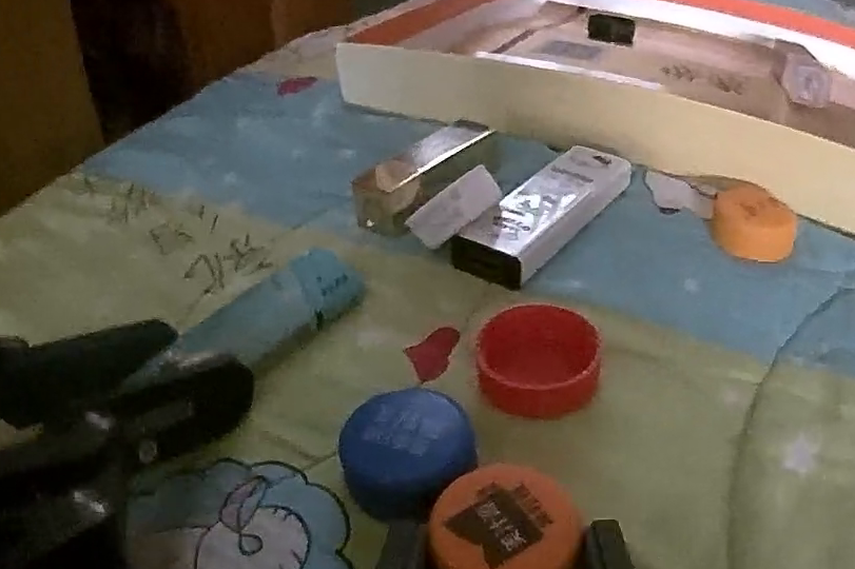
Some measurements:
Which of the blue cap at (x=407, y=449) or the red cap at (x=539, y=358) has the larger y coordinate if y increases upward in the image?
[A] the blue cap [B] the red cap
Answer: [B]
Which way would you flick the red cap at (x=539, y=358), left or right from the camera's view, to shrink its gap to the blue cap at (x=407, y=449)?
[A] left [B] right
Answer: [A]
Sweeping your eyes across this photo in one direction, from which side, left or right, should you start so that the blue cap at (x=407, y=449) is seen before the red cap at (x=539, y=358)?
[A] left [B] right
Answer: [A]
